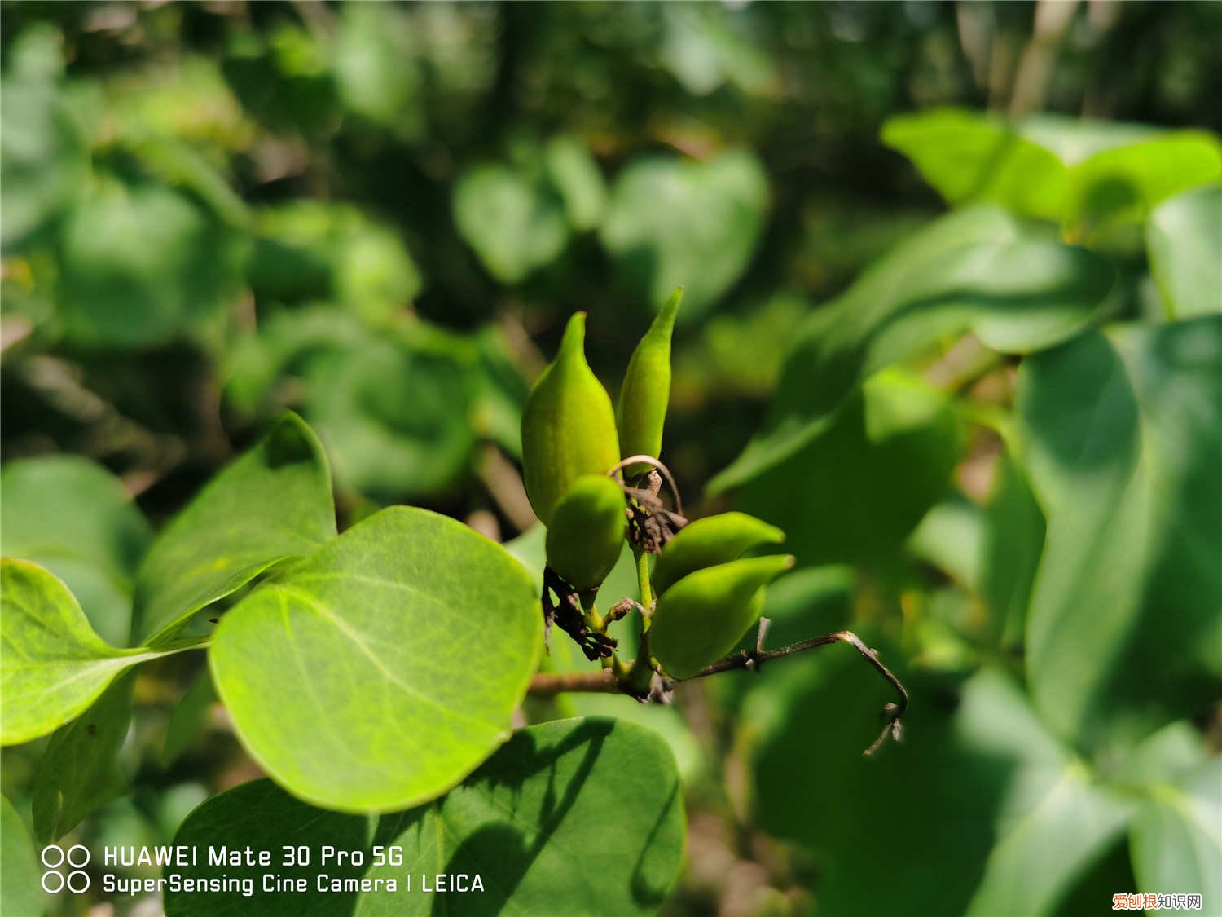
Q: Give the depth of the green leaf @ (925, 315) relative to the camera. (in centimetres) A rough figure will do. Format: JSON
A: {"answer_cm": 14}
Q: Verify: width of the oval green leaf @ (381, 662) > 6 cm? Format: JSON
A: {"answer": false}
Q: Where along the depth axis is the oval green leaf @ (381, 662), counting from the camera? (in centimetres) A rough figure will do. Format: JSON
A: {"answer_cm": 9}
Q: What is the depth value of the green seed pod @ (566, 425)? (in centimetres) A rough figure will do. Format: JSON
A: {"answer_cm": 9}
